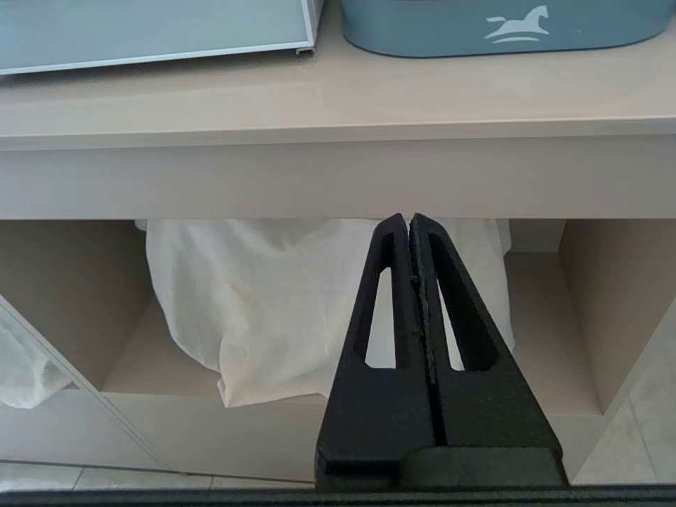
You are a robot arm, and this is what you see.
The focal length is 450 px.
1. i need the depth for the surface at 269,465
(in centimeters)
approximately 96.6 cm
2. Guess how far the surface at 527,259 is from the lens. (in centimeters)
approximately 86.6 cm
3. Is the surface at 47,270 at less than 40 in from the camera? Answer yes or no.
yes
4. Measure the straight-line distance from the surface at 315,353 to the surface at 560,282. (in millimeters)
approximately 476 mm
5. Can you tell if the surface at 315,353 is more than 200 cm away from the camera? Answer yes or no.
no
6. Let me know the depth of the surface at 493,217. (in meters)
approximately 0.407 m
